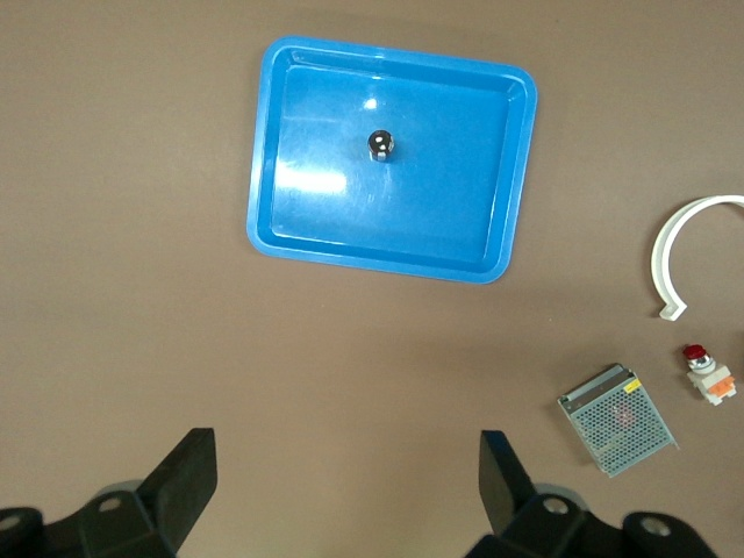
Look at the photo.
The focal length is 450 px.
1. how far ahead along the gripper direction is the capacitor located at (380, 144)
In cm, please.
37.8 cm
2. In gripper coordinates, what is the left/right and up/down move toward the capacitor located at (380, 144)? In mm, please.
Right by 15 mm, then up by 192 mm
